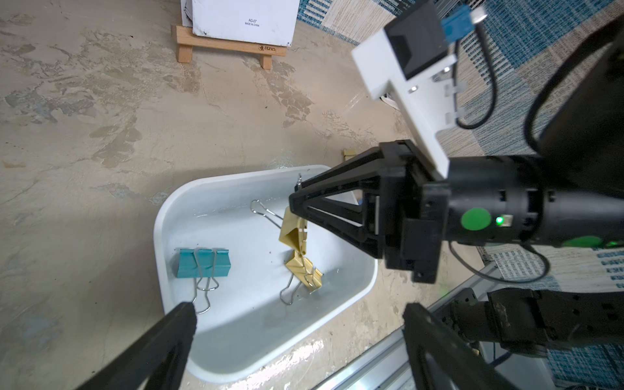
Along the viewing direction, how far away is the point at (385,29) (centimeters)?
approx. 11.4 cm

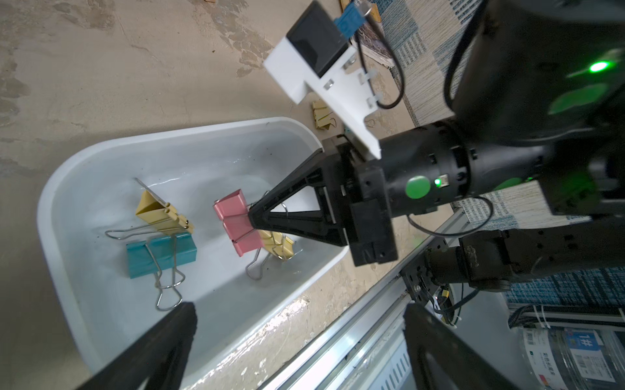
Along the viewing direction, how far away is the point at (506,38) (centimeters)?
approx. 8.7 cm

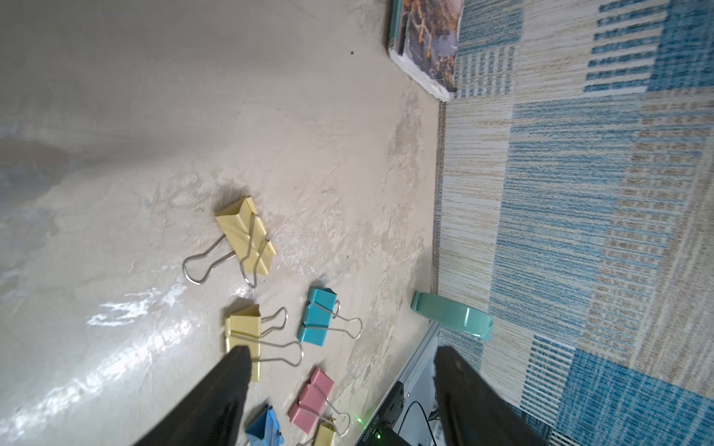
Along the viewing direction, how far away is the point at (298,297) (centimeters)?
approx. 24.2 cm

